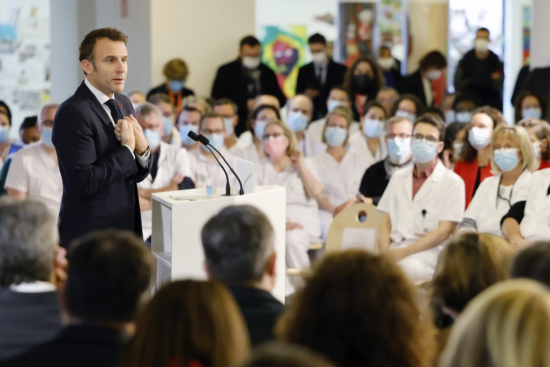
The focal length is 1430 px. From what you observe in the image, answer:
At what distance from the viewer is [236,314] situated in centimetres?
284

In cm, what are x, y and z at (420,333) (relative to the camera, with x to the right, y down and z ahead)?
(31, 32, 310)

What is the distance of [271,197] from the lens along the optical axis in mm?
6805

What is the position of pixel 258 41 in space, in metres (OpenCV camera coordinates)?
(-0.20, -1.68, 16.97)

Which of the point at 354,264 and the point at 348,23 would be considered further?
the point at 348,23

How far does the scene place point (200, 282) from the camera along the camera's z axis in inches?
113

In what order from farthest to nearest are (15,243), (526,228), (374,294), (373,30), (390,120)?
(373,30)
(390,120)
(526,228)
(15,243)
(374,294)

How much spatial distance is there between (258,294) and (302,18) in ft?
60.4

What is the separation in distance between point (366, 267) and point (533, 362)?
74 centimetres

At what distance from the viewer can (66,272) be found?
3.45 metres

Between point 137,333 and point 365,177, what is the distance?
344 inches

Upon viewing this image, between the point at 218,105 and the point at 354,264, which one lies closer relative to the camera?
the point at 354,264

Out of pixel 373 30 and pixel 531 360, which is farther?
pixel 373 30

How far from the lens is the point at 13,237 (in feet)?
13.0

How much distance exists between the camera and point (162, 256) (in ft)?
21.8

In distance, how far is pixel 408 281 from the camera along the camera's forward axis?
3209 millimetres

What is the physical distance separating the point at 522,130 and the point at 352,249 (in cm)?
623

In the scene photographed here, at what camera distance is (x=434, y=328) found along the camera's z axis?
15.2 ft

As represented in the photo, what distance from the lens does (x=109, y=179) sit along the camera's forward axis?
5.88 m

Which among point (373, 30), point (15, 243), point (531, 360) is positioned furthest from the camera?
point (373, 30)

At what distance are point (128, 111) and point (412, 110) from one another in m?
7.19

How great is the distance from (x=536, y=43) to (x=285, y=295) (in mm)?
7771

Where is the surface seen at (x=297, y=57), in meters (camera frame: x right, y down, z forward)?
(0.35, -1.92, 21.83)
